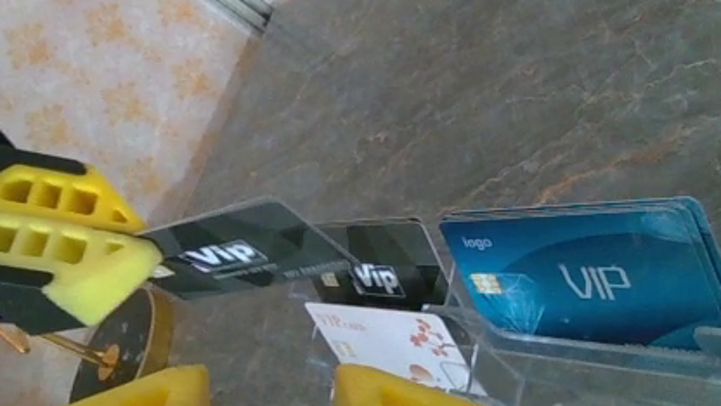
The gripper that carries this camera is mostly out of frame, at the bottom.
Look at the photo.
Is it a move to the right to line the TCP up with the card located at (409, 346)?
yes
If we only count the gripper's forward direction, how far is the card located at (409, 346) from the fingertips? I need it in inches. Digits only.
5.6
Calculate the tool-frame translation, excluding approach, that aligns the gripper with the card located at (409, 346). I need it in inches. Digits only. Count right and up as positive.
[2.2, -4.8]
